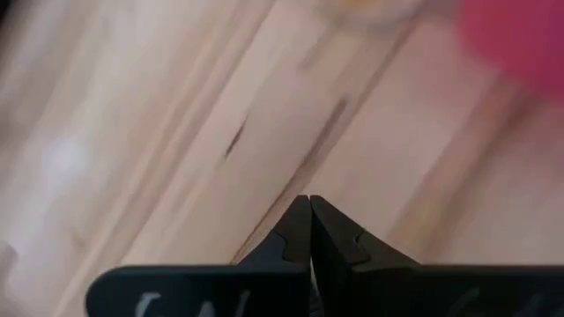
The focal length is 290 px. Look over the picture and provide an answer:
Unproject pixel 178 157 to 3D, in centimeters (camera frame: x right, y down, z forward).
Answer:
(-6.0, -0.3, 16.1)

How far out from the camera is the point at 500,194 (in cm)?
12.0

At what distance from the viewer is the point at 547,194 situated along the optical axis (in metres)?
0.116

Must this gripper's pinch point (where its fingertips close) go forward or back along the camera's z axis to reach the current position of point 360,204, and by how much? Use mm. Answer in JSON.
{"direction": "forward", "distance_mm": 25}

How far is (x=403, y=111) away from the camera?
131 mm

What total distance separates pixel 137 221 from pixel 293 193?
9.6cm

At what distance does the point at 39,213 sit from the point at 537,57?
0.939 ft

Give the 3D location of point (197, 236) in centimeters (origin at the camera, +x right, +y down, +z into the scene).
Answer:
(-4.7, 4.1, 15.5)

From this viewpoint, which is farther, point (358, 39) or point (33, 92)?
point (33, 92)

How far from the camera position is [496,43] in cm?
12.0

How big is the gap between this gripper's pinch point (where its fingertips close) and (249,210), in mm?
48

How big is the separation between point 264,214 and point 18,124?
7.29 inches

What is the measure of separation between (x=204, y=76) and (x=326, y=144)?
0.078 metres

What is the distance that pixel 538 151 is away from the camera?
11.7 centimetres

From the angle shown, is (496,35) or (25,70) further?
(25,70)

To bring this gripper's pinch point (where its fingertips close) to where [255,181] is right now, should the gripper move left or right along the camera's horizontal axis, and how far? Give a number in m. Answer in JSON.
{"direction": "left", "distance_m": 0.025}

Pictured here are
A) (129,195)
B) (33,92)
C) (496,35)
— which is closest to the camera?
(496,35)

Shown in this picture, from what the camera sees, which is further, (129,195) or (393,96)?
(129,195)

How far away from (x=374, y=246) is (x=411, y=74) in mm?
94

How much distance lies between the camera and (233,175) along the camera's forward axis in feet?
0.497

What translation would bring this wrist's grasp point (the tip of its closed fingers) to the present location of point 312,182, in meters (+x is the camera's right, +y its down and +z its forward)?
(0.004, -0.009, 0.031)

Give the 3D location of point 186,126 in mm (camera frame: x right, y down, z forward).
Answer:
(-55, -20, 160)

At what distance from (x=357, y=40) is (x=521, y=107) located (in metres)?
0.076

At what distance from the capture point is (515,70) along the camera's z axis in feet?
0.389

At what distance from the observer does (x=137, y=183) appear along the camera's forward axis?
0.168 m

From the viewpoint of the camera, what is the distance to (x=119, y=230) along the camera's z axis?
6.71 inches

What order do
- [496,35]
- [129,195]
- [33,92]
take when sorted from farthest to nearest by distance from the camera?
1. [33,92]
2. [129,195]
3. [496,35]
